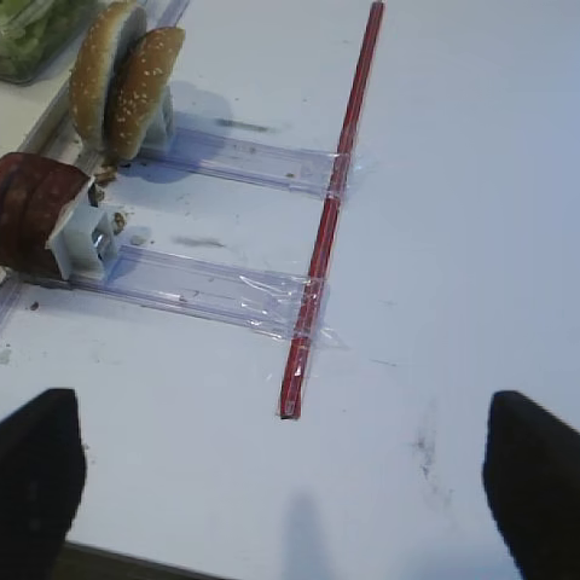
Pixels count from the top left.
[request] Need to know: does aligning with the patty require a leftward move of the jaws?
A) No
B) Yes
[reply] B)
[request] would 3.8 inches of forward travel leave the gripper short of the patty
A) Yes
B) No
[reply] A)
